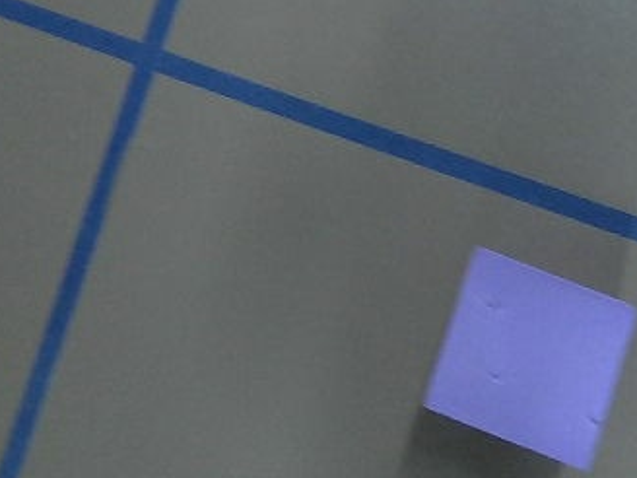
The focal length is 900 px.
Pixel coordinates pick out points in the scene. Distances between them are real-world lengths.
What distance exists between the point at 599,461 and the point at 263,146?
19.7 cm

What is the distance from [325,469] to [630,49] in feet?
0.73

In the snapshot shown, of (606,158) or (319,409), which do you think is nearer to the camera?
(606,158)

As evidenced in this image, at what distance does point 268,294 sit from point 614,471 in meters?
0.17

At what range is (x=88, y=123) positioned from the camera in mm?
420

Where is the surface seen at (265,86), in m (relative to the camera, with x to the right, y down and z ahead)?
(-0.023, -0.067, 0.400)

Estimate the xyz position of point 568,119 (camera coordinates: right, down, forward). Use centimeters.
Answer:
(10.6, -5.1, 37.1)

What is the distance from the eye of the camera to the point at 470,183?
38.0 centimetres

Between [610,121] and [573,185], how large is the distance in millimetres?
31

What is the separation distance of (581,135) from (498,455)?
0.461 ft

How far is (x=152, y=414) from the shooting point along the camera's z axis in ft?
1.34

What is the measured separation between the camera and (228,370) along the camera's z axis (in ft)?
1.32

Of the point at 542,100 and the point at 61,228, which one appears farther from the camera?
the point at 61,228

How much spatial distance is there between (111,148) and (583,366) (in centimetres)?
23.1

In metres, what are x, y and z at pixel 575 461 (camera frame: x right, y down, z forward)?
(0.090, 0.078, 0.308)

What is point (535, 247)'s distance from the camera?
373mm

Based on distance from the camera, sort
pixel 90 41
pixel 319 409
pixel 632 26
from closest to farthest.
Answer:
1. pixel 632 26
2. pixel 319 409
3. pixel 90 41

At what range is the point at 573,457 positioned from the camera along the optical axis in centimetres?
30.8

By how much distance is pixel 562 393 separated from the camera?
1.017ft

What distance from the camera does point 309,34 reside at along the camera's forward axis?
397 mm

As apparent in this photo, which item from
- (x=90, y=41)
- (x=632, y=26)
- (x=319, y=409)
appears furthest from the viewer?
(x=90, y=41)

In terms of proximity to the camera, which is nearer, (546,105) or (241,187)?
(546,105)

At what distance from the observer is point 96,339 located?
417 mm
